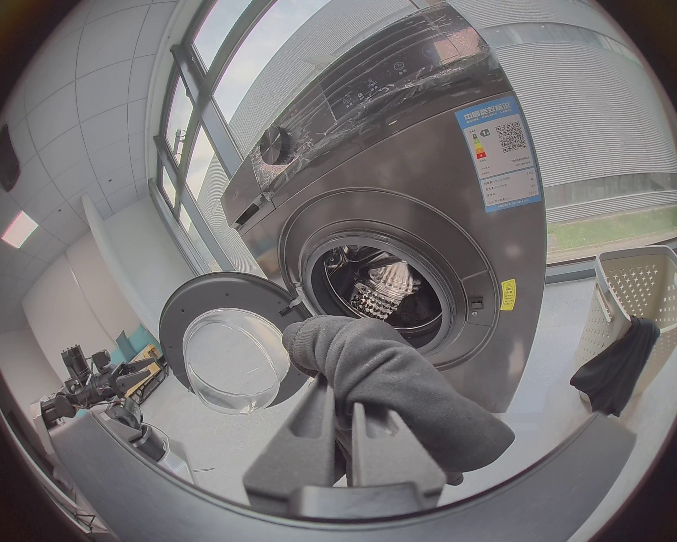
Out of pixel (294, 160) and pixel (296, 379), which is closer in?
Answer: Pixel (294, 160)
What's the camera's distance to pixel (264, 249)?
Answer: ~17 in
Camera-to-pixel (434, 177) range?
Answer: ~7 in
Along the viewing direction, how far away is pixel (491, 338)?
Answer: ~9 in
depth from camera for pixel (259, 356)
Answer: ~17 in
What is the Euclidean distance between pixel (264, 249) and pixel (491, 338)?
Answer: ~20 in
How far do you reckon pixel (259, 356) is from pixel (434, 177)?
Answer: ~20 in
